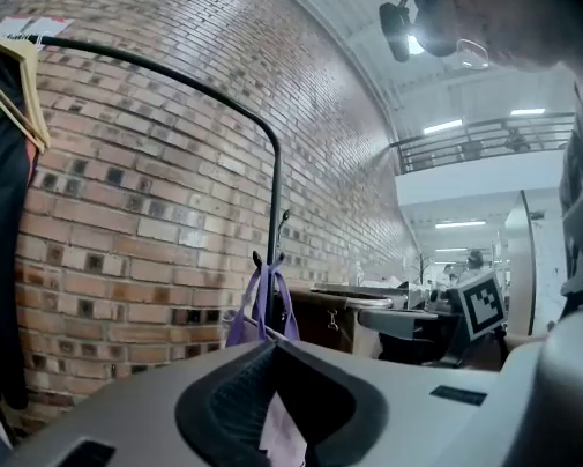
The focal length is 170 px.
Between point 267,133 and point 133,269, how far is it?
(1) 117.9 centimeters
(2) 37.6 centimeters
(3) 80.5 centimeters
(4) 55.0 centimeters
(4)
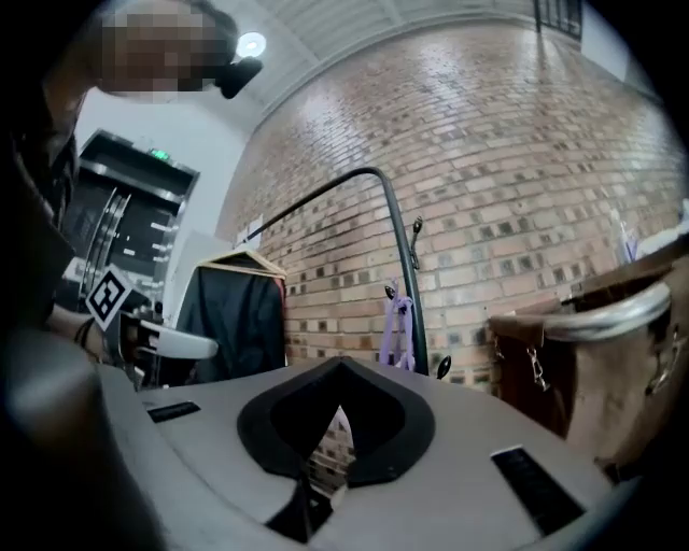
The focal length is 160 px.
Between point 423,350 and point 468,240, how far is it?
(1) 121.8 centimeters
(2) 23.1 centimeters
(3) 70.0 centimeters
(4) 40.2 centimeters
(4)
